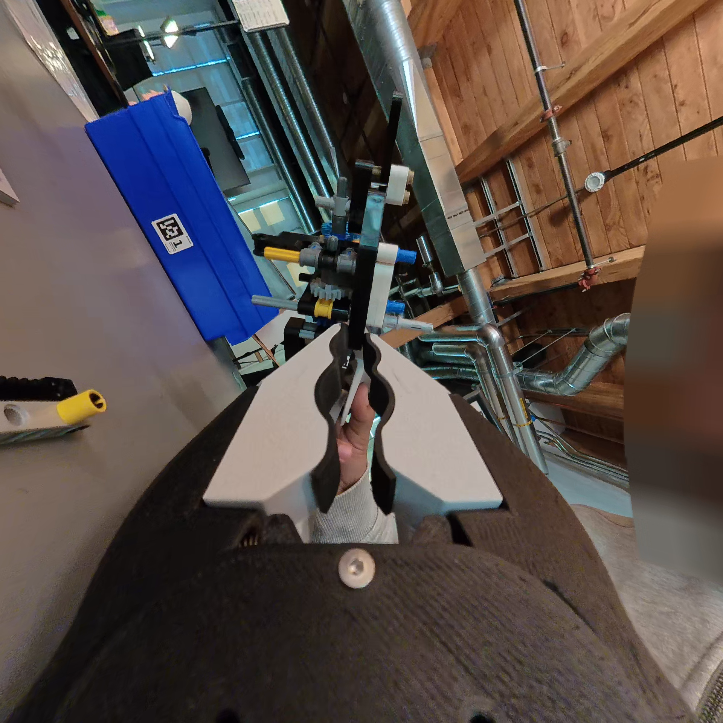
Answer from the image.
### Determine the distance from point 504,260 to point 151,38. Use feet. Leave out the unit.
11.1

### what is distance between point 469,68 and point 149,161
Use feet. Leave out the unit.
11.9

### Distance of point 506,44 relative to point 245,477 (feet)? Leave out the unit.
12.0

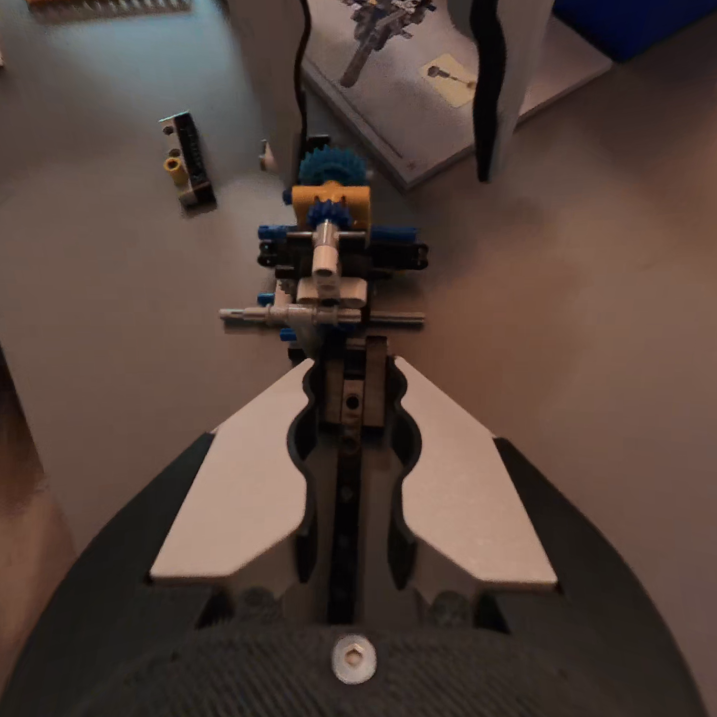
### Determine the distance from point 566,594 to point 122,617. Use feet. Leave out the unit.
0.2

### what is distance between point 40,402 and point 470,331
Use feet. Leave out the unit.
0.6

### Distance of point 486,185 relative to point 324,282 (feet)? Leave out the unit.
0.4

